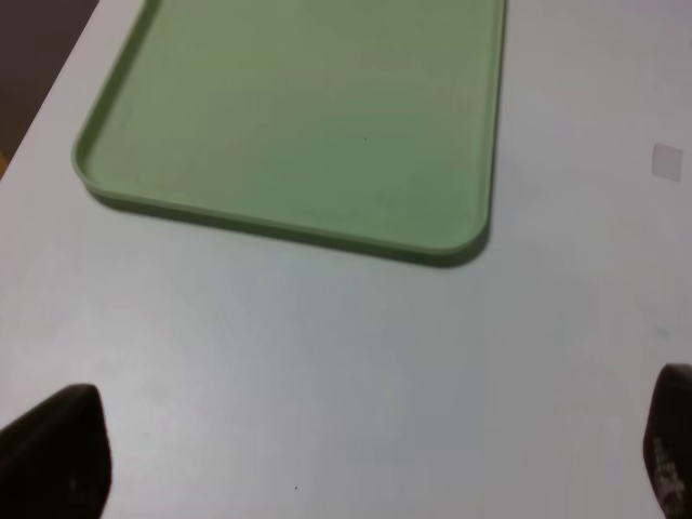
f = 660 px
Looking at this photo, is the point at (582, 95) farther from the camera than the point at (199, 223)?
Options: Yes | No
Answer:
Yes
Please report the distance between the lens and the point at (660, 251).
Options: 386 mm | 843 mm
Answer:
386 mm
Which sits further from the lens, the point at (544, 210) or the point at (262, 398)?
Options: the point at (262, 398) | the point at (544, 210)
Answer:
the point at (544, 210)
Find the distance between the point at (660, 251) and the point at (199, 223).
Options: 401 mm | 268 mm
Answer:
268 mm
